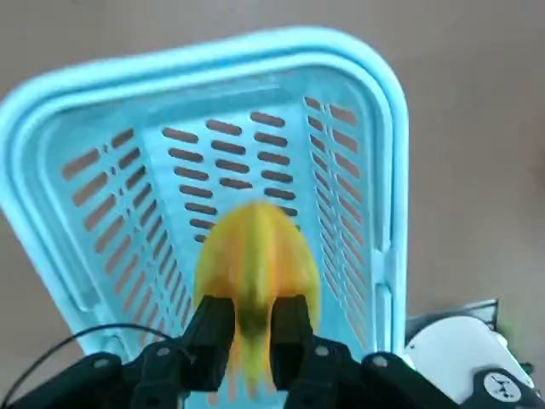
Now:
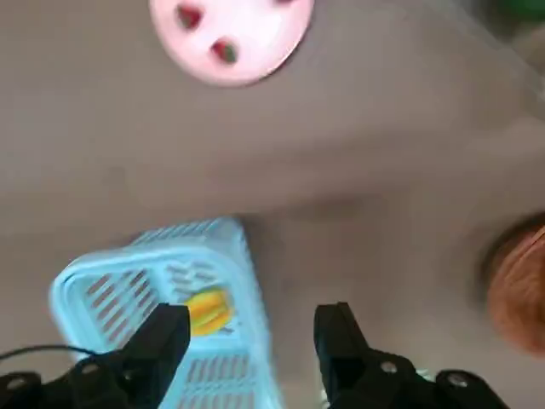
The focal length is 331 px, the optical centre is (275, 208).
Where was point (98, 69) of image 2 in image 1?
out of view
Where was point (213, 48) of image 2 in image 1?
out of view
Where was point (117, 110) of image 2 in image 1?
out of view
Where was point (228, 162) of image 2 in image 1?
out of view
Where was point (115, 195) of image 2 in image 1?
[91, 38]
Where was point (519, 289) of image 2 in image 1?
out of view
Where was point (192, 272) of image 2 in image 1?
[218, 174]
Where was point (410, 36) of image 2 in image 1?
out of view
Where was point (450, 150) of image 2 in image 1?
out of view
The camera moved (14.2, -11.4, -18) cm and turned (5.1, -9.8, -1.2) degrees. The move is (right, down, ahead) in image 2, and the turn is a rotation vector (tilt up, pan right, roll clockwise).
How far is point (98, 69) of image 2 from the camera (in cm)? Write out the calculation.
In image 1: out of view, so can't triangulate
Depth by eye: about 46.1 cm
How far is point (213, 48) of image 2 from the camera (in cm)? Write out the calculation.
In image 1: out of view, so can't triangulate
Depth by eye: about 42.6 cm
